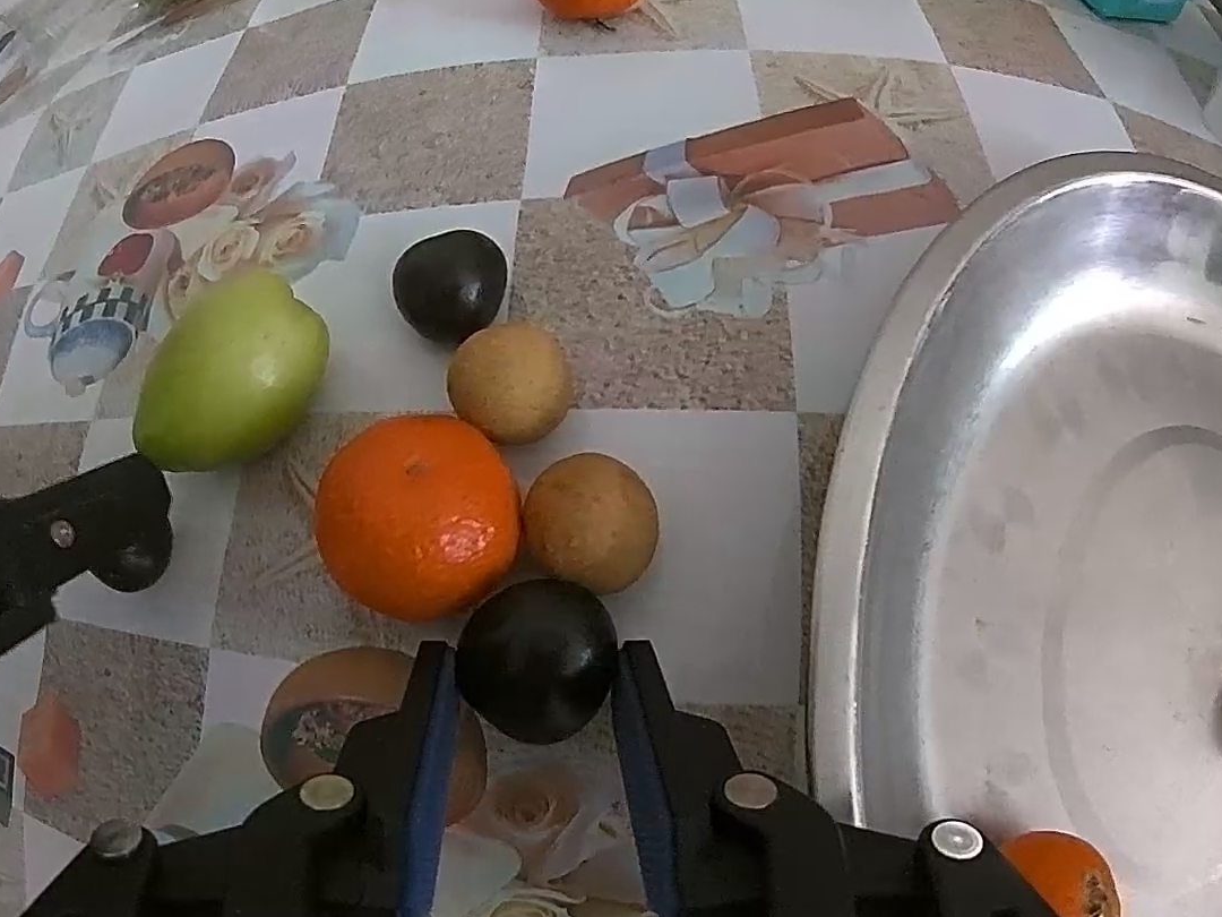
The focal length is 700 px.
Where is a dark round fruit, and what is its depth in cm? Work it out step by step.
Pixel: (538, 660)
Edge pixels: (493, 726), (586, 588)
Size in pixels = √((586 − 493)² + (726 − 588)²) = 166 px
True size ≈ 2.9 cm
Depth = focal length × true size ÷ size in pixels = 700 × 2.9 ÷ 166 = 12.2 cm
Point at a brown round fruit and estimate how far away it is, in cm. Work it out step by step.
Pixel: (591, 522)
Edge pixels: (526, 494), (658, 546)
Size in pixels = √((658 − 526)² + (546 − 494)²) = 142 px
True size ≈ 2.6 cm
Depth = focal length × true size ÷ size in pixels = 700 × 2.6 ÷ 142 = 12.8 cm
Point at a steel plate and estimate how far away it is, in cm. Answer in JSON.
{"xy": [984, 386], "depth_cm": 12.7}
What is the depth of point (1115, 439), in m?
0.122
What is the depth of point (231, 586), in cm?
15.8
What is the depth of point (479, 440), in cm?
13.0
